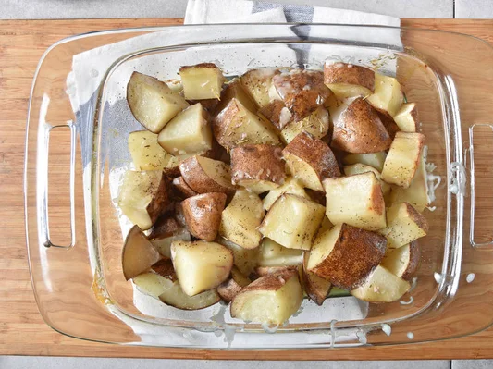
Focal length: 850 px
**Tell me the distance between the camera and the potato piece with brown skin at x=346, y=255. A rough figure will do.**
60 centimeters

**Can you tell how far the glass baking dish at x=102, y=157 is from the camera? A rough figure will do.**
68 centimeters

**From the viewpoint of this shot, is the glass dish handle at x=44, y=184 under 49 centimeters away? (Y/N)**
N

**Where along the depth axis is the point at x=143, y=84, counting from the camera? A rough figure will do.**
64 centimeters

